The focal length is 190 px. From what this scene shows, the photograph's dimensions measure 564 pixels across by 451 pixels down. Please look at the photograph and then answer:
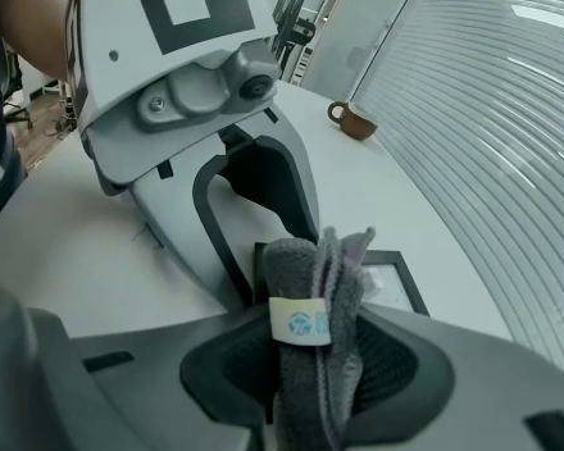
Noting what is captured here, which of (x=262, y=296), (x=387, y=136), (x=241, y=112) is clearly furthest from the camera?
(x=387, y=136)

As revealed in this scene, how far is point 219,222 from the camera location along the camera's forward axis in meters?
0.166

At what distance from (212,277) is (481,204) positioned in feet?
1.412

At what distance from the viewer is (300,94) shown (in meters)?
0.549

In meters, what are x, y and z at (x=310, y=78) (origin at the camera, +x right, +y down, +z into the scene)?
(0.176, -1.092, 1.203)

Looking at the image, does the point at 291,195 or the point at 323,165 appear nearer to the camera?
the point at 291,195

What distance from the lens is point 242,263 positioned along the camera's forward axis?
0.488 feet

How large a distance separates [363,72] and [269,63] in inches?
30.22

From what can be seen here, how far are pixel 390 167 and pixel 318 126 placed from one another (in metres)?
0.189

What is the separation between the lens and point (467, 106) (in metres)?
0.250

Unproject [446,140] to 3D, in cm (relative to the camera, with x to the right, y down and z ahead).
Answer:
(36.2, -18.8, 30.9)

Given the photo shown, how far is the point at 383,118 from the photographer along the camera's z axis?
1.662ft

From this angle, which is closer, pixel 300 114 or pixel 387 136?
pixel 300 114

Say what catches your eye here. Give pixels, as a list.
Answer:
- cloth (308, 405)

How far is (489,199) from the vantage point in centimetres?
22.8

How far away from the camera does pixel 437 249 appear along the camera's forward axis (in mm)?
234

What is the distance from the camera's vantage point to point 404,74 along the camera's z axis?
41.3cm

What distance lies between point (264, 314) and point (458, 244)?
0.369 meters
